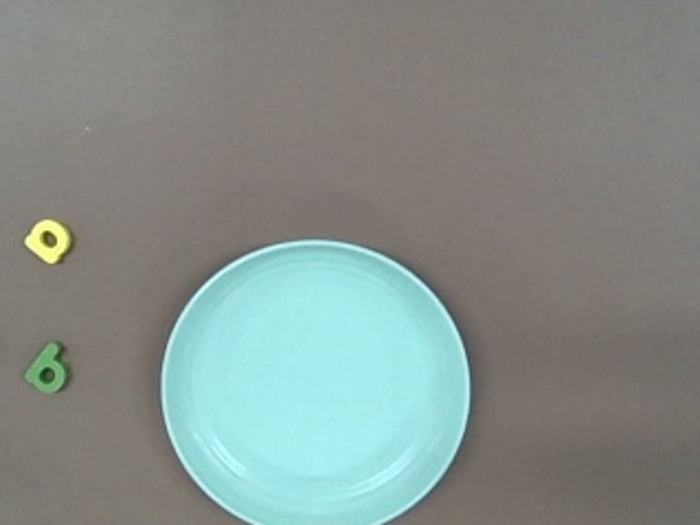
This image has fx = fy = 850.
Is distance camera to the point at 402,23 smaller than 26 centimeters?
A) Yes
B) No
B) No
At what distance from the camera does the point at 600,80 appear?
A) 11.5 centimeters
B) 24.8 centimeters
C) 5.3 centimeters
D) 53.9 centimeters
D) 53.9 centimeters
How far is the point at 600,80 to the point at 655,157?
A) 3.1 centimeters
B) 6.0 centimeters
B) 6.0 centimeters
